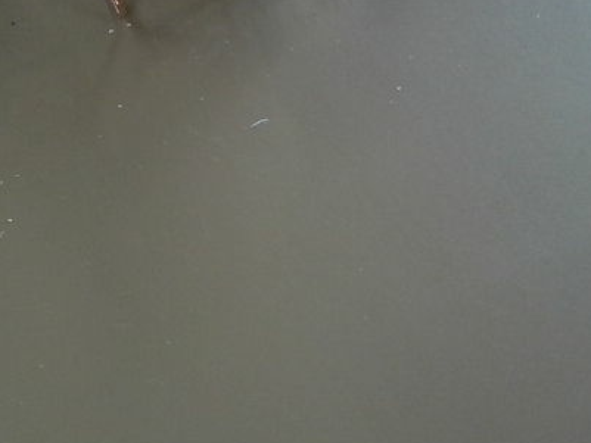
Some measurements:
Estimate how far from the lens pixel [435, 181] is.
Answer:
Its depth is about 36.0 centimetres.
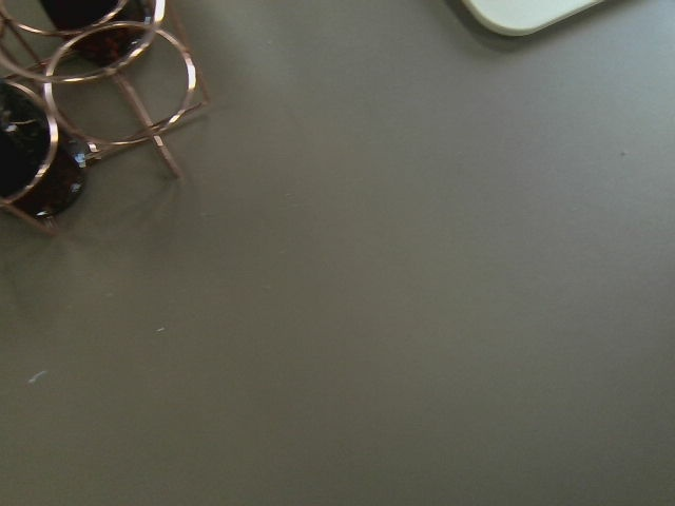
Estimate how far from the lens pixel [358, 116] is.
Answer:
Its depth is about 36.5 centimetres.
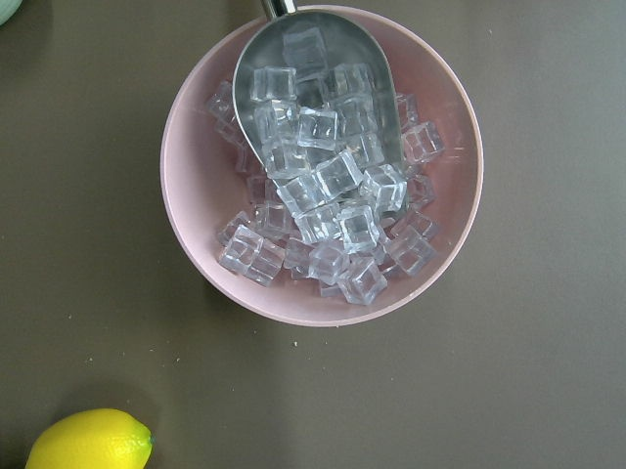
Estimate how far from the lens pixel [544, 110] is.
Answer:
Its depth is about 37.7 centimetres.
